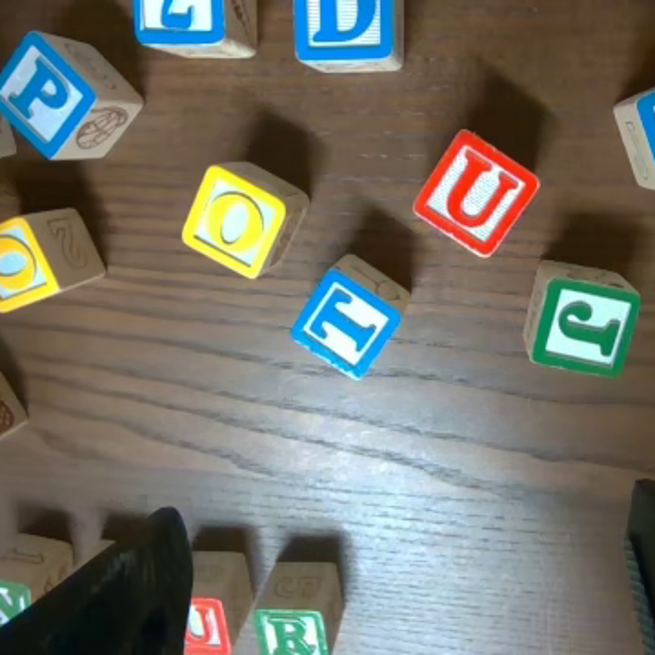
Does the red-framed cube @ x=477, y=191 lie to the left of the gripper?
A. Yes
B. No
B. No
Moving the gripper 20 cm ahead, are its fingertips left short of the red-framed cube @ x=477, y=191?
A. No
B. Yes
A. No
